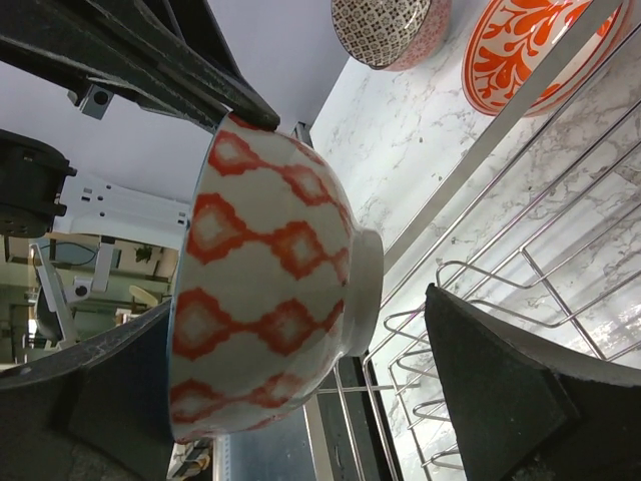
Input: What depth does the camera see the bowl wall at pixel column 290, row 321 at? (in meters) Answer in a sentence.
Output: From where the picture was taken, the bowl wall at pixel column 290, row 321 is about 0.100 meters away.
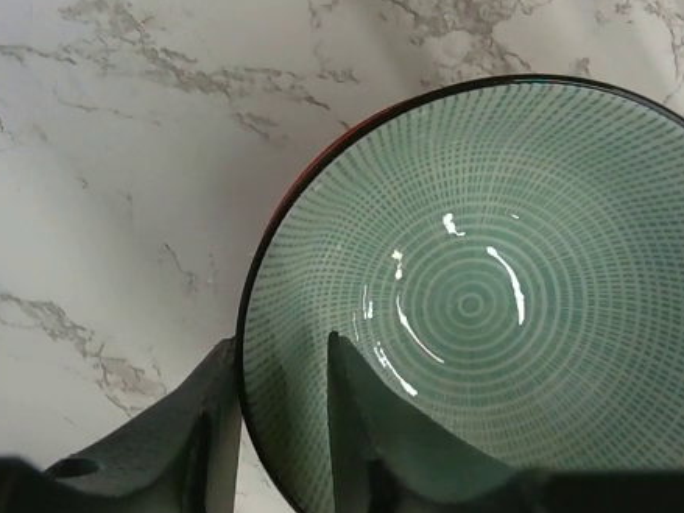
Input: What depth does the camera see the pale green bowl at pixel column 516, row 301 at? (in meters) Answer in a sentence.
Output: From where the picture was taken, the pale green bowl at pixel column 516, row 301 is about 0.174 meters away.
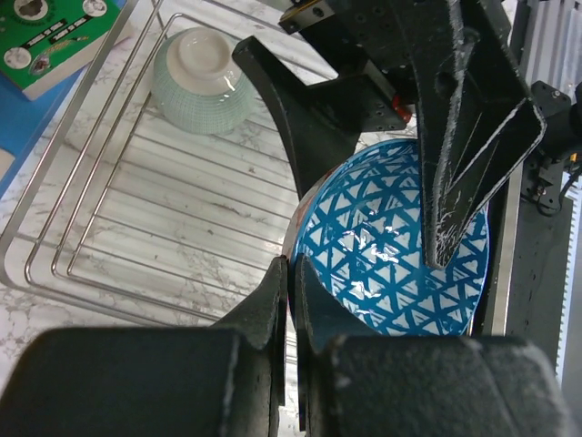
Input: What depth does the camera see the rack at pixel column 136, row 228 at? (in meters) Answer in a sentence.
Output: From where the picture was taken, the rack at pixel column 136, row 228 is about 0.362 meters away.
